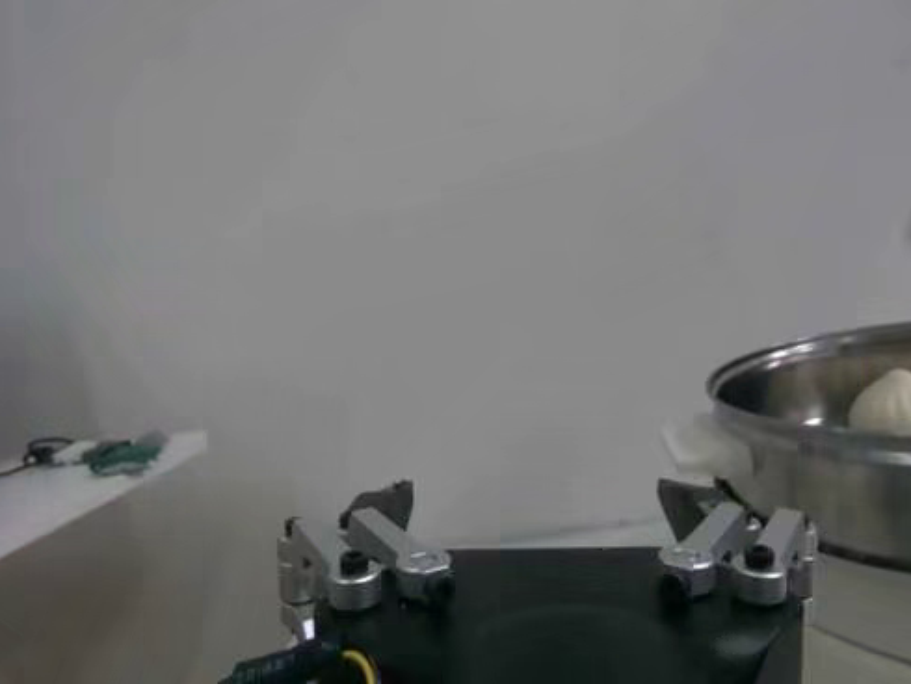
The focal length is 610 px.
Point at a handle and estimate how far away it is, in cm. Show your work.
Location: (709, 454)
Edge pixels: (672, 460), (740, 441)
Apparent span = sqrt((740 - 672)**2 + (460 - 441)**2) = 71 px
True span ~ 4.3 cm
Distance = focal length * true span / apparent span = 610 * 4.3 / 71 = 36.9 cm
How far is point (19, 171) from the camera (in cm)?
72.8
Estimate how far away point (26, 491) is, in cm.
52.6
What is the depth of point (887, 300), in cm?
66.0
